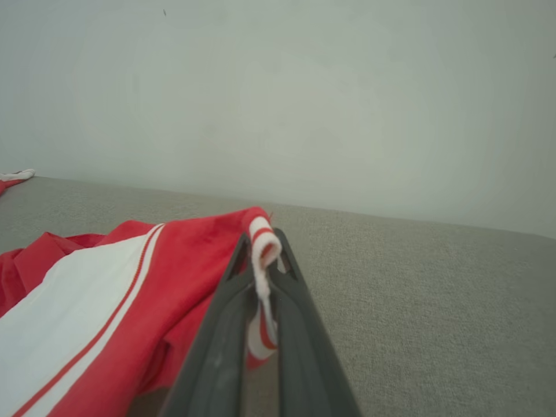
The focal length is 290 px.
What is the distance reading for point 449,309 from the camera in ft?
0.793

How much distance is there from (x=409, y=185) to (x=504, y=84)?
0.185m

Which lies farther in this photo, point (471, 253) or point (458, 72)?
point (458, 72)

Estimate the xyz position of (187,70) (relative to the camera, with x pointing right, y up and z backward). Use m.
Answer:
(-0.150, 0.228, -0.462)

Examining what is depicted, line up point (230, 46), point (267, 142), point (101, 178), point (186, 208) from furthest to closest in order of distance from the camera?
point (101, 178)
point (267, 142)
point (230, 46)
point (186, 208)

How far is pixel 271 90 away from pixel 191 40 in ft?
0.481

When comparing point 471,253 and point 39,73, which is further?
point 39,73

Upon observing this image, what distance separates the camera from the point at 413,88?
1.334 ft

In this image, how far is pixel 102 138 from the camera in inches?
22.27

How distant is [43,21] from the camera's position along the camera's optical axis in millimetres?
471

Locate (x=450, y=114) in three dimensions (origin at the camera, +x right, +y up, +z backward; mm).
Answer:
(251, 136, -412)

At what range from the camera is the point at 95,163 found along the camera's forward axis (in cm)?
60.0

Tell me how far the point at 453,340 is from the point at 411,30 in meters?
0.374

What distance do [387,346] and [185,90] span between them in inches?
18.58

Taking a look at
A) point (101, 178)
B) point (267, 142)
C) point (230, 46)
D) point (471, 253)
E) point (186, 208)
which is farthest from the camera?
point (101, 178)

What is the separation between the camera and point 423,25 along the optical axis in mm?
367

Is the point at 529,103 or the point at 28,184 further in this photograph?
the point at 28,184

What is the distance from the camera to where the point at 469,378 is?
0.194 m

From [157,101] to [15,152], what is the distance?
0.433 m

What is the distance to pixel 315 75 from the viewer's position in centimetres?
42.5

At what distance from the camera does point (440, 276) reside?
276 mm

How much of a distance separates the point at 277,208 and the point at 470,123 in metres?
0.307

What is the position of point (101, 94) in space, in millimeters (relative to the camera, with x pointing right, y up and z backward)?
(-330, 214, -517)
